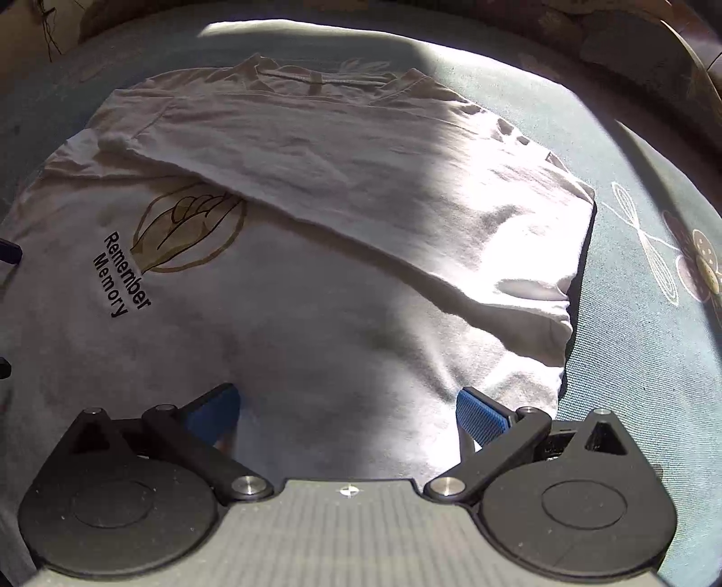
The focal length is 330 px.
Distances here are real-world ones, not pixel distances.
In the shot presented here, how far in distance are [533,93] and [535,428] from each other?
1.313ft

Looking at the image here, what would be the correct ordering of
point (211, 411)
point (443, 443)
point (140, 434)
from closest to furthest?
1. point (140, 434)
2. point (211, 411)
3. point (443, 443)

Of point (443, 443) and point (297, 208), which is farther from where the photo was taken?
point (297, 208)

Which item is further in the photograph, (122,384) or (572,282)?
(572,282)

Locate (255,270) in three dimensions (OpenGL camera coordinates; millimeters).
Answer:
(-49, 22, -174)

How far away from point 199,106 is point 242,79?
2.56 inches

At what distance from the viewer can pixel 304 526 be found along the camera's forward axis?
48 millimetres

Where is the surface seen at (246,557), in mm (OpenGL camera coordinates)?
(-15, -37, -39)

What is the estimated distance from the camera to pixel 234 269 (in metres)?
0.174

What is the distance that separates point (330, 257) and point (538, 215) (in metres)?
0.140

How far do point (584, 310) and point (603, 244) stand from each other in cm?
7.1

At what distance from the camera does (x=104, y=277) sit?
0.559ft

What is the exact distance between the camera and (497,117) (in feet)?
0.817

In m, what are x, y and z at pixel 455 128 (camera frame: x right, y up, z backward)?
(0.084, 0.145, -0.232)

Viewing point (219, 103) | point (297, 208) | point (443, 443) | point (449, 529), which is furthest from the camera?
point (219, 103)

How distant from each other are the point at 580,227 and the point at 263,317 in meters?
0.214

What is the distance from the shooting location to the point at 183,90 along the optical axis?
0.908 ft

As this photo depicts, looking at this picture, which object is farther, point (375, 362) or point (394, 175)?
point (394, 175)

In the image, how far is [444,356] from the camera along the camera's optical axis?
0.507 ft

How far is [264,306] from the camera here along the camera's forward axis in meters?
0.165

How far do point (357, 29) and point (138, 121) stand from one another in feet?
1.097

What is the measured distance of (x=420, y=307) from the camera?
0.541 feet

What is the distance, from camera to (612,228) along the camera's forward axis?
20.2cm
